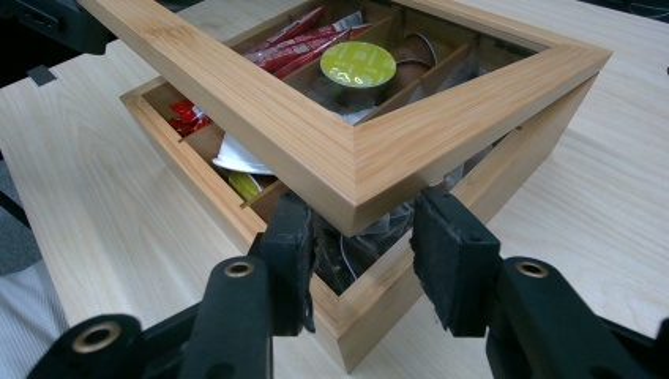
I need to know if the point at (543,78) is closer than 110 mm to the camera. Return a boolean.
False
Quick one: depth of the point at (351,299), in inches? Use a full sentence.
Along the camera's viewing axis, the point at (351,299) is 5.4 in out.
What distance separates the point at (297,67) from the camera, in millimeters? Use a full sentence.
The point at (297,67) lies at roughly 242 mm from the camera.
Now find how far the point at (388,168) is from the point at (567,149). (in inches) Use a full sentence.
The Euclidean distance from the point at (567,149) to the point at (388,168) measures 9.9 in.
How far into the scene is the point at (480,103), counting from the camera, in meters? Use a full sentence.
The depth of the point at (480,103) is 0.142 m.
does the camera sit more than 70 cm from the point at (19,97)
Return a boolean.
False
